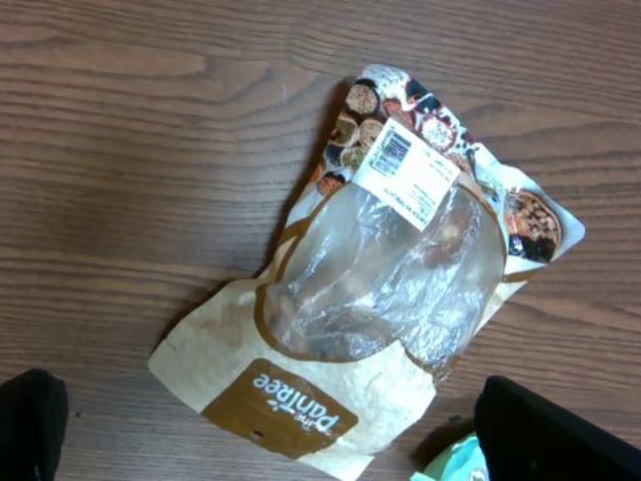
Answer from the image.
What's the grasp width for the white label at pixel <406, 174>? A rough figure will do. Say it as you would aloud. forty-four millimetres
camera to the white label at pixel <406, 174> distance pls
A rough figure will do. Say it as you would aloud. two hundred sixteen millimetres
